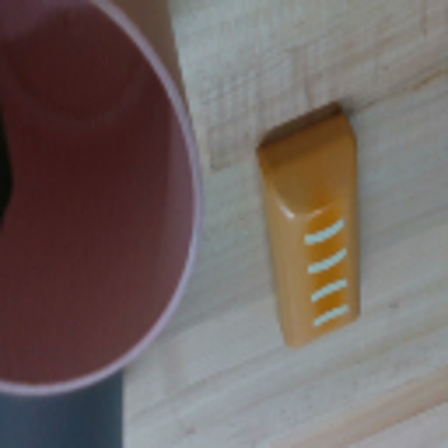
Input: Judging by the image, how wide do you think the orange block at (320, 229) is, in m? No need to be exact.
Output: 0.04 m
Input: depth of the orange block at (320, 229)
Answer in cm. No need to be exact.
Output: 21 cm
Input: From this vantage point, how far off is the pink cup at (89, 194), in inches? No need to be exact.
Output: 6 in
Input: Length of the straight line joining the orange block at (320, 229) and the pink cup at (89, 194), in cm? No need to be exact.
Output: 11 cm
